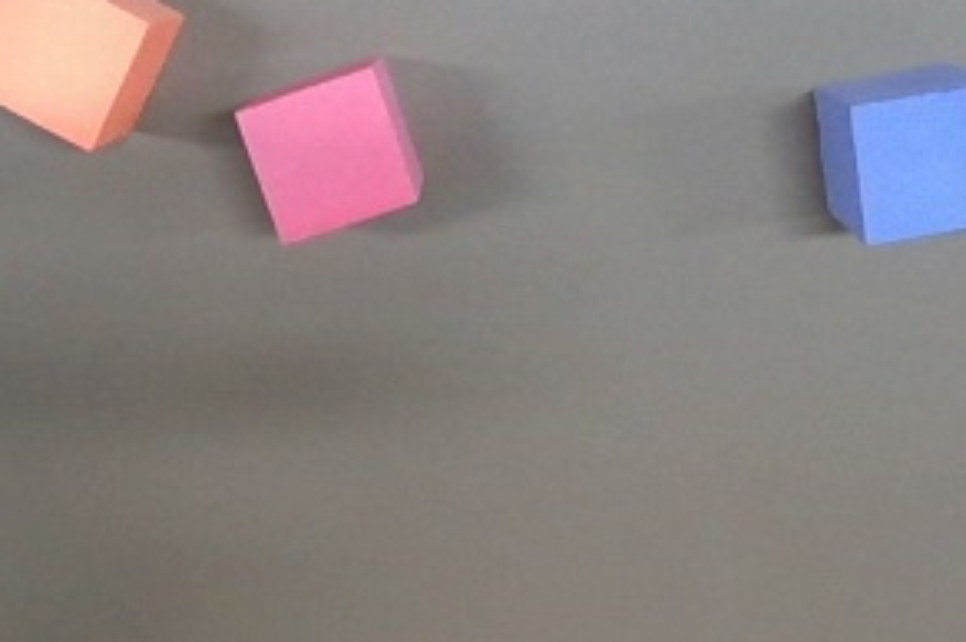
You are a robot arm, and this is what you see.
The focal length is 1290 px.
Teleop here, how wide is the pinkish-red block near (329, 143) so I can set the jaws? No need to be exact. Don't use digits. Six centimetres
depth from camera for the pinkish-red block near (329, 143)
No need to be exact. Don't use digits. Fifty-two centimetres
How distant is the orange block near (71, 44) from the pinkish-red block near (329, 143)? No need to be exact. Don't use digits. Eleven centimetres
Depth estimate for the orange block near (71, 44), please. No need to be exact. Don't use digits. Fifty-one centimetres
